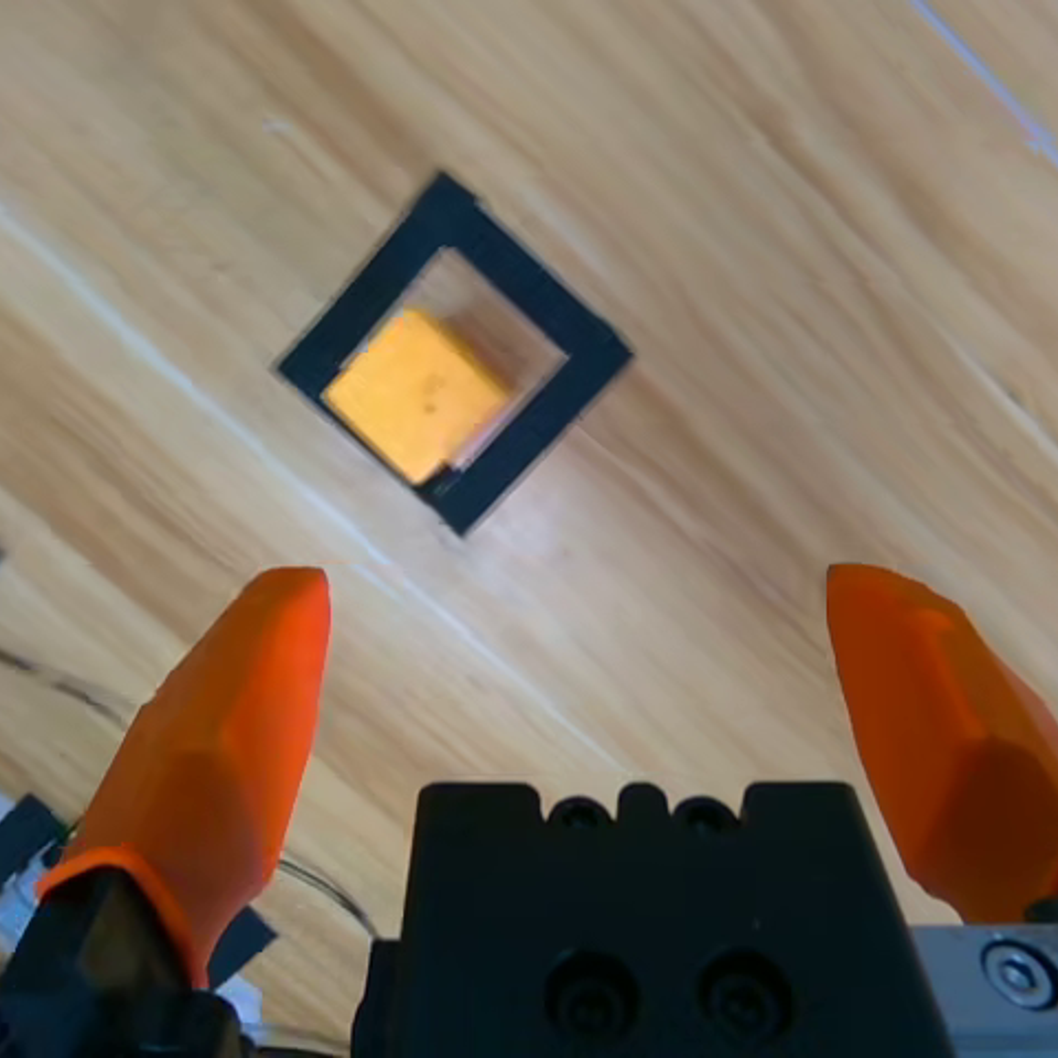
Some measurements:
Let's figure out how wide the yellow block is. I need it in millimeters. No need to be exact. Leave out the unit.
43
